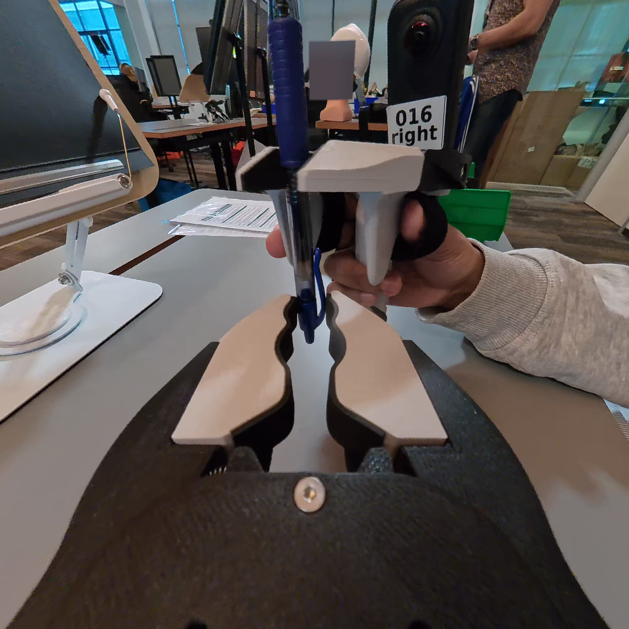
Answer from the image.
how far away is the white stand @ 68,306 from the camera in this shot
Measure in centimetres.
31.7 centimetres
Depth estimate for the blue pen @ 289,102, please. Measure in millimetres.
86 millimetres
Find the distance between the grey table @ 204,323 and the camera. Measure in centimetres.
30.7 centimetres
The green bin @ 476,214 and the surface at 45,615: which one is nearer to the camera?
the surface at 45,615
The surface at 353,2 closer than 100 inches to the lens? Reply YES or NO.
NO
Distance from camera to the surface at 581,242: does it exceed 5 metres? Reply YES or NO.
NO
